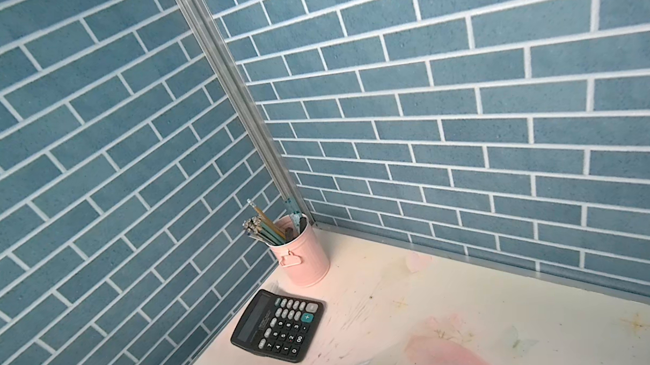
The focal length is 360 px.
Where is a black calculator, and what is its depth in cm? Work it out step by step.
Location: (277, 325)
Opposite edges: (270, 356), (283, 296)
Size in the image = √((283 − 270)² + (356 − 296)²) = 61 px
Actual size ≈ 11.3 cm
Depth = focal length × actual size / size in the image = 360 × 11.3 / 61 = 66.7 cm
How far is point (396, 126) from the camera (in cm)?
58.8
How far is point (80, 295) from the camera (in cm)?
61.0
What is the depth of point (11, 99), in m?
0.507
